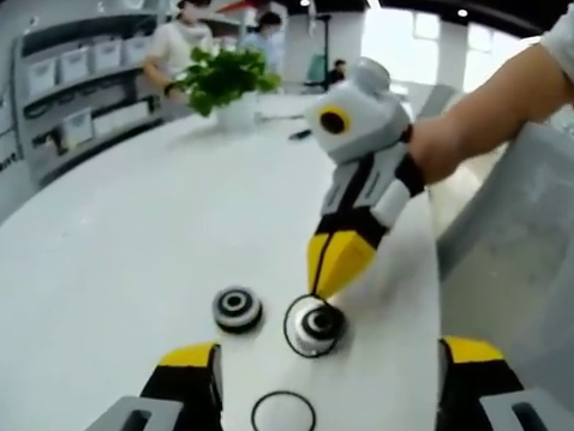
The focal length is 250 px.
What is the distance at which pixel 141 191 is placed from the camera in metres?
0.46

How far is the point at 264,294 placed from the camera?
232 millimetres

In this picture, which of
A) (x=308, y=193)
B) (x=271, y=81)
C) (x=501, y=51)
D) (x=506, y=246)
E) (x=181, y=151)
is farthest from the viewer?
(x=501, y=51)

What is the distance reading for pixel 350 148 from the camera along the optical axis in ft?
0.69

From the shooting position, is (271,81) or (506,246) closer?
(506,246)

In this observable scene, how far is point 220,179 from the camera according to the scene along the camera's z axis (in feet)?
1.54

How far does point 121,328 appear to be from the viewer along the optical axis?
0.643 ft

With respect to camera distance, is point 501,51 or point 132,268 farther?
point 501,51

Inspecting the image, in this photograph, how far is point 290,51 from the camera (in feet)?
13.45

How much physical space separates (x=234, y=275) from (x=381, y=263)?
0.507 ft

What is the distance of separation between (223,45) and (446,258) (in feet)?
11.63

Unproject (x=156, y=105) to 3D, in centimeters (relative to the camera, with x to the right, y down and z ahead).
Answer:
(-149.7, -122.6, 241.4)

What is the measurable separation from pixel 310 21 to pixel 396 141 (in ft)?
6.70

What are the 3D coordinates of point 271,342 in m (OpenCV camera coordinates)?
(-0.015, 0.101, 0.187)

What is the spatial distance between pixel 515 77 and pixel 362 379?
1.075 ft

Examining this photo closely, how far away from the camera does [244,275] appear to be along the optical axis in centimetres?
25.5

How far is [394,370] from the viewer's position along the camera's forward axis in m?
0.15

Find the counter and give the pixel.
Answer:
(90, 268)
